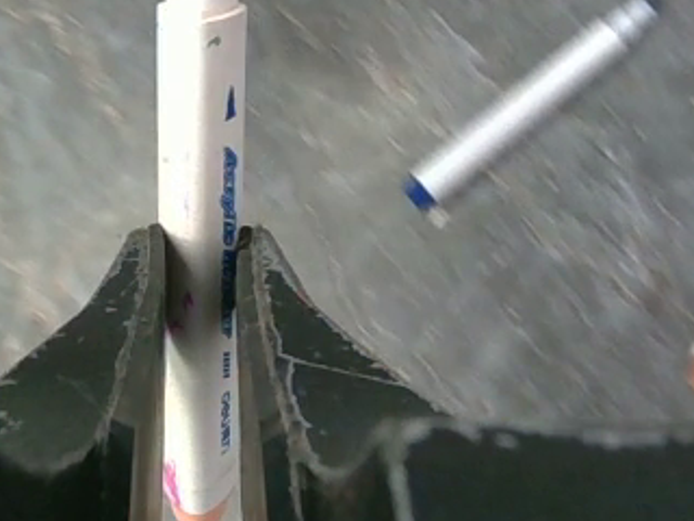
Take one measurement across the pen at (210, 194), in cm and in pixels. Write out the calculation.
Physical span ≈ 1.2 cm
Edges: (159, 194), (239, 194)
Span in the image = 239 - 159 = 80 px
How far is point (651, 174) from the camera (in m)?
0.25
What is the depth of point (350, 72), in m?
0.28
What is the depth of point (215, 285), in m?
0.14
